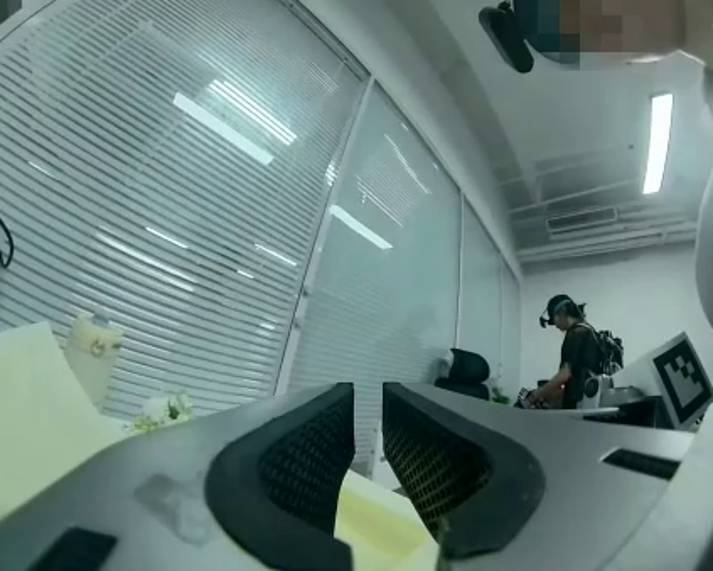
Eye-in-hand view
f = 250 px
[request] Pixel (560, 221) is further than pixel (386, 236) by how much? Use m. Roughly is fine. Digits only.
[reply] 1.7
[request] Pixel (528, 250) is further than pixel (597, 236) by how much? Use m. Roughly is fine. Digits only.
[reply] 0.7
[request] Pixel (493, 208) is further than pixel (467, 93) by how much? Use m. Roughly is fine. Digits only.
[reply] 0.6
